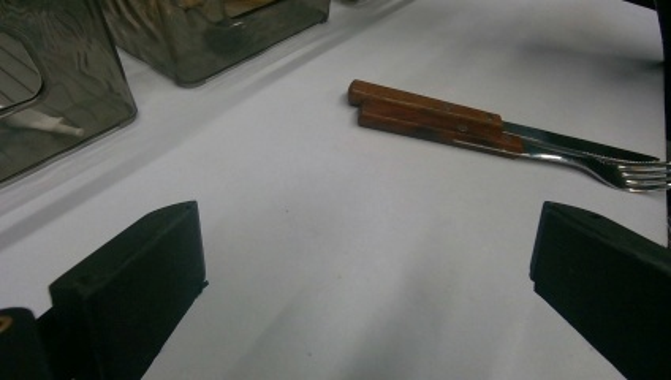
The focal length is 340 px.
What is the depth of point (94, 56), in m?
0.152
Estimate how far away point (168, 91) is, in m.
0.205
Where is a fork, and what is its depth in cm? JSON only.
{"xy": [635, 178], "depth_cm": 20.0}
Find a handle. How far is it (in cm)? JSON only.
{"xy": [379, 111], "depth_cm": 20.2}
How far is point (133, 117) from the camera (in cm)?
18.5
